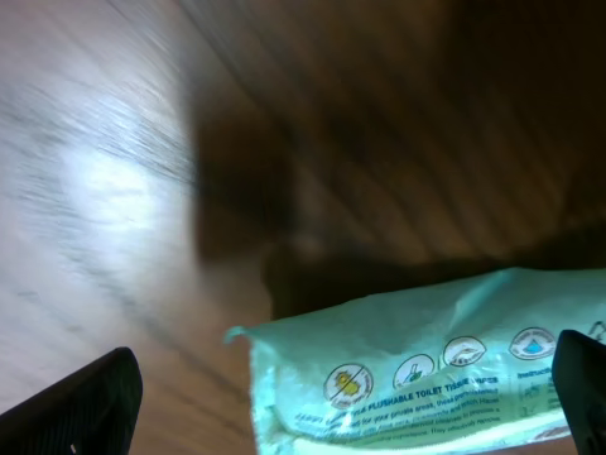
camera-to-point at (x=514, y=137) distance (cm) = 10.4
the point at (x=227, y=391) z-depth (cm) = 14.7
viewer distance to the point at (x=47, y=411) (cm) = 7.0
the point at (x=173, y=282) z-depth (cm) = 12.3
